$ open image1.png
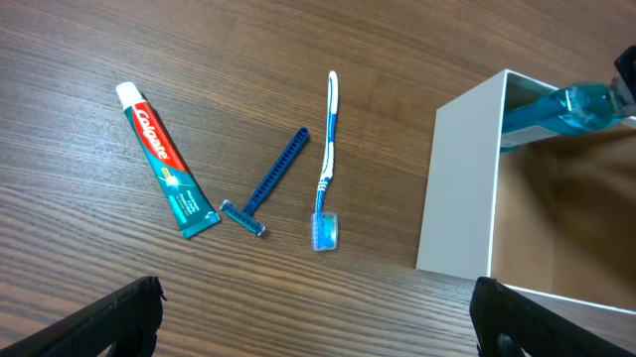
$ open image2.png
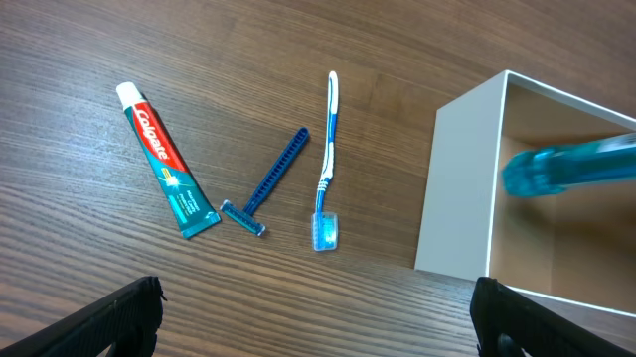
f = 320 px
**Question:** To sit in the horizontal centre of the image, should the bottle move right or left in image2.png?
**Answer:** Left

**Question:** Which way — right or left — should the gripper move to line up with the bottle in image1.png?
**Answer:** Right

